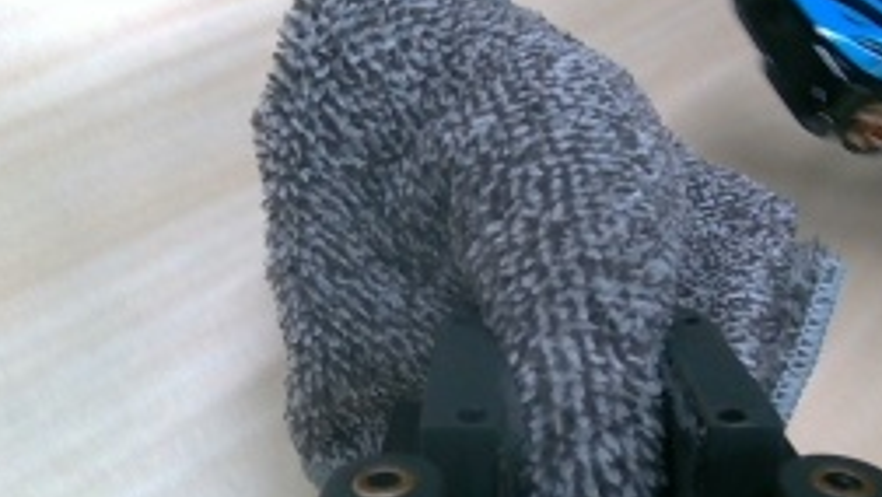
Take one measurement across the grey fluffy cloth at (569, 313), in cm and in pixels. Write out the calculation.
Physical span ≈ 8.4 cm
Edges: (280, 318), (830, 309)
Span in pixels = √((830 - 280)² + (318 - 309)²) = 550 px
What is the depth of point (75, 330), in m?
0.161
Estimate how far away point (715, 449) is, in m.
0.072
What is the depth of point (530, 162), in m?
0.091
